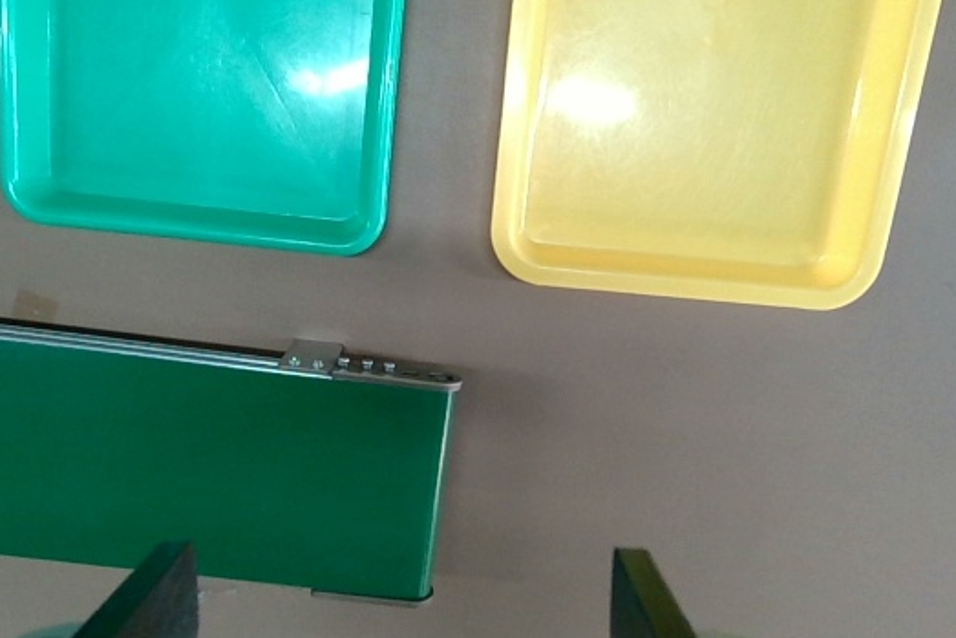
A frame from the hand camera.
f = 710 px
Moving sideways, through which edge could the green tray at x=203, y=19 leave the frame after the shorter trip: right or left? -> left
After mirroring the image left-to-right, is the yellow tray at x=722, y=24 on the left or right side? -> left
